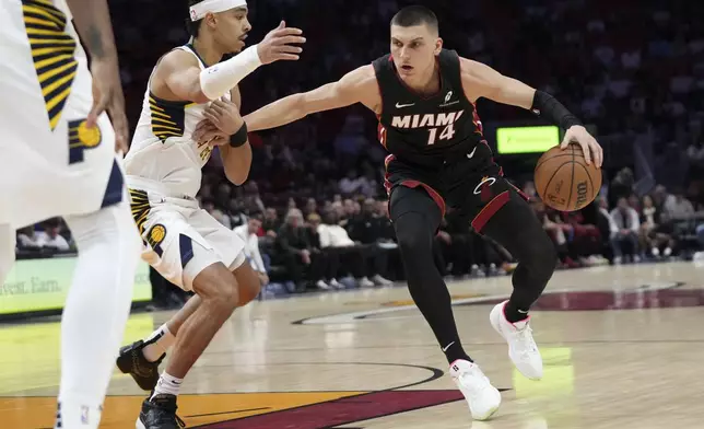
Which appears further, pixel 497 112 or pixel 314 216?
pixel 497 112

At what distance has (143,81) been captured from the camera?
23031mm

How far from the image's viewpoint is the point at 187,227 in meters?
5.37

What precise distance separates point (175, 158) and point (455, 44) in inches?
876

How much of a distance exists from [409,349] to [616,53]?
2192 centimetres

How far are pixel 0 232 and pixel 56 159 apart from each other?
340mm

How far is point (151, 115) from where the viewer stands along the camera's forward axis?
5578mm

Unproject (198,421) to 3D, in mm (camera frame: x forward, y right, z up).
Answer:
(5328, -701, -945)

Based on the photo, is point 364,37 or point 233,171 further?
point 364,37

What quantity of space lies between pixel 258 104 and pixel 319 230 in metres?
5.90

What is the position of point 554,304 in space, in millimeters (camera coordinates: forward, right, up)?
(12258, 2128, -946)

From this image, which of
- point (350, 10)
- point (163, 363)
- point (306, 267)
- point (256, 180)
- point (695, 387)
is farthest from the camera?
point (350, 10)

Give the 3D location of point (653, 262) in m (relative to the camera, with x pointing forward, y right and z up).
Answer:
(23.16, 5.97, -0.94)

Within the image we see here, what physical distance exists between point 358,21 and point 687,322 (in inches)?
737

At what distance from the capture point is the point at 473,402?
16.5 feet

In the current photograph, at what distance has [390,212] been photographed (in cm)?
592

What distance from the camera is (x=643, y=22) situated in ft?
95.1

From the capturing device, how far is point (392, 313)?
40.1ft

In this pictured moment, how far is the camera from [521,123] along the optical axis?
25828mm

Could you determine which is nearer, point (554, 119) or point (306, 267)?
point (554, 119)

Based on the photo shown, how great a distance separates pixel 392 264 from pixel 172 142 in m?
14.7

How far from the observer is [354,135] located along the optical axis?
25.3 meters

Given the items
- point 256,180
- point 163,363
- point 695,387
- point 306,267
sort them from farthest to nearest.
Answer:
1. point 256,180
2. point 306,267
3. point 163,363
4. point 695,387
